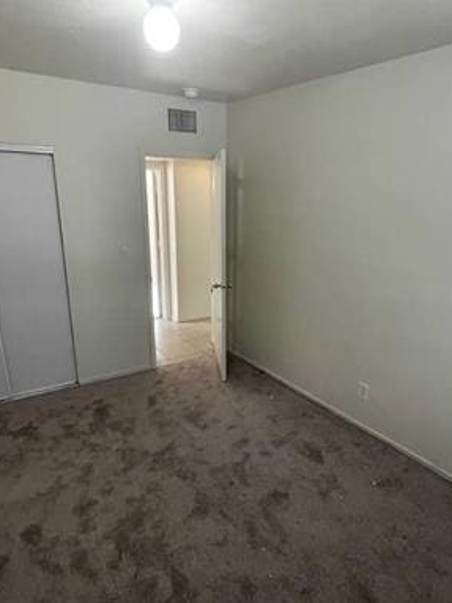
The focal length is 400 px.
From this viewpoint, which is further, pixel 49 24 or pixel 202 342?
pixel 202 342

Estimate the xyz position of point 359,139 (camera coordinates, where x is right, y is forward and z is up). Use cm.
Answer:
(88, 265, 107)

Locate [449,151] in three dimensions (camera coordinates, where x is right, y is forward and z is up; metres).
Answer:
(1.21, 2.18, 0.81)

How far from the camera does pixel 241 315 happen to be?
4.13 metres

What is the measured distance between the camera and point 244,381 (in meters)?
3.68

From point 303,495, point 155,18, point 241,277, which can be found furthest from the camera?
point 241,277

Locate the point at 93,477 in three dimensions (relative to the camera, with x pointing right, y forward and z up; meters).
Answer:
(-0.82, 2.41, -1.09)

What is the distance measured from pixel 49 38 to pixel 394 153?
206cm

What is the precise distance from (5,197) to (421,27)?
9.32 ft

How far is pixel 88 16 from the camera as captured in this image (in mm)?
1828

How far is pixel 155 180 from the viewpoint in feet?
16.3

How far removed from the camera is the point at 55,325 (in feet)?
11.1

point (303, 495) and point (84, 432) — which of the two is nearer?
point (303, 495)

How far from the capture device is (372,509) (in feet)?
7.21

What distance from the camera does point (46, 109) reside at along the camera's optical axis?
2954mm

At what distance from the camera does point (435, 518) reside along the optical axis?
7.02 ft

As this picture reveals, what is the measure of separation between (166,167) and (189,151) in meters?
1.18

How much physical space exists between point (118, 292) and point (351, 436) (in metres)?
2.28

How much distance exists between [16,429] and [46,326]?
0.86 m

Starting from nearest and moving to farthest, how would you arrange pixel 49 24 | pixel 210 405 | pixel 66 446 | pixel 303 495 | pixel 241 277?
pixel 49 24 < pixel 303 495 < pixel 66 446 < pixel 210 405 < pixel 241 277

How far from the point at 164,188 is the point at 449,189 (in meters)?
3.47

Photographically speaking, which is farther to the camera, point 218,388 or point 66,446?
point 218,388

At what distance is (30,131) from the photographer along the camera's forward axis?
2.93m
